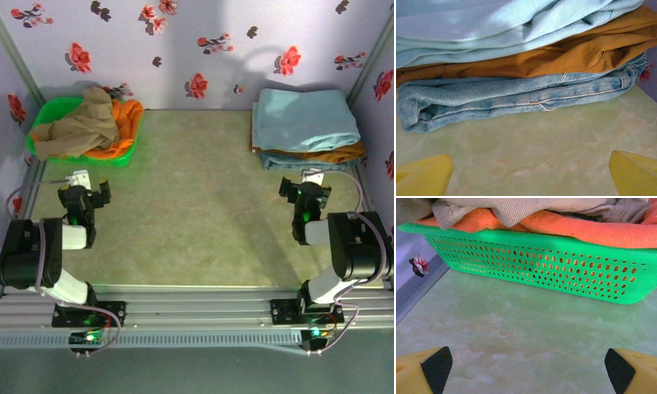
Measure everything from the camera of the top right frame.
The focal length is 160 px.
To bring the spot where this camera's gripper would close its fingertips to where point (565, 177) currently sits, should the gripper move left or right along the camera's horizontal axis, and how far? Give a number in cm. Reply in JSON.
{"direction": "right", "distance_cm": 3.5}

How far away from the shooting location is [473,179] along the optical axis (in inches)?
5.95

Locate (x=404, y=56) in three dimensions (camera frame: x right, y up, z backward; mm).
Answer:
(-127, 43, -163)

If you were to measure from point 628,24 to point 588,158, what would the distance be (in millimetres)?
159

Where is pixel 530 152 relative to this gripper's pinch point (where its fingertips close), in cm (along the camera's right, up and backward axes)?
(0.2, -2.2, -7.8)

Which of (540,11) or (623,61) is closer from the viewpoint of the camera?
(540,11)

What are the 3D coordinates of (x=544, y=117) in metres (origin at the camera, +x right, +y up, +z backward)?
(0.022, -0.024, -0.203)

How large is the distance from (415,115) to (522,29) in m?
0.150

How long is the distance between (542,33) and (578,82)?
0.083m

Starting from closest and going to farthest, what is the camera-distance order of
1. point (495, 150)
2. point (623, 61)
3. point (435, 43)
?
point (435, 43), point (495, 150), point (623, 61)

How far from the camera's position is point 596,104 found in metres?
0.220

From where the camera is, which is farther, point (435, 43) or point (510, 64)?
point (510, 64)

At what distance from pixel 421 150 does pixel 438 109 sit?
0.048 meters

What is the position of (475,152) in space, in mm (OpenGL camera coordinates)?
(-56, -58, -170)

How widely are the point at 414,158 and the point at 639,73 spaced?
0.316 metres

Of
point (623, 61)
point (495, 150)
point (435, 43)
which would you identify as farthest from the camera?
point (623, 61)

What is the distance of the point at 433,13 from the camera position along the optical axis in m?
0.192

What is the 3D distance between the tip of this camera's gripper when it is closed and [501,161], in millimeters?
82

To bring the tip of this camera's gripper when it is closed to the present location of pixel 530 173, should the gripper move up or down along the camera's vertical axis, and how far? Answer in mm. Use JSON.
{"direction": "down", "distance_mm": 38}

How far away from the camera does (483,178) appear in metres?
0.152

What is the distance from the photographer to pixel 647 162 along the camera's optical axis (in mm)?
75

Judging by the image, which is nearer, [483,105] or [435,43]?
[435,43]

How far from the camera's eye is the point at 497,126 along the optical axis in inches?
7.59

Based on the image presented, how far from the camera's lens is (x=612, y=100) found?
8.84 inches

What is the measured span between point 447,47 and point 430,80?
59 mm

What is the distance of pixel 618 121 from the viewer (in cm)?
20.1

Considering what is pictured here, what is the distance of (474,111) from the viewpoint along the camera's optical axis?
0.629ft
